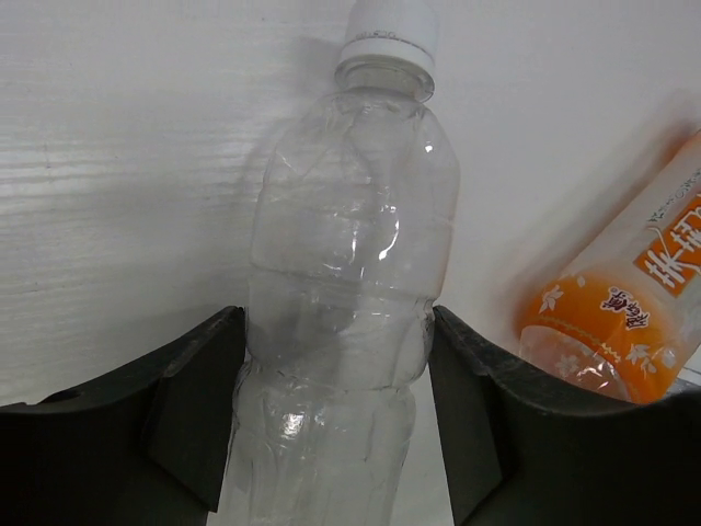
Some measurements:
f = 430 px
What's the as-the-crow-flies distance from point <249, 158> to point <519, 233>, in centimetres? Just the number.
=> 13.2
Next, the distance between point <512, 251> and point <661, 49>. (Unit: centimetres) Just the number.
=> 14.6
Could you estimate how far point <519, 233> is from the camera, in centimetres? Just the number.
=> 20.7
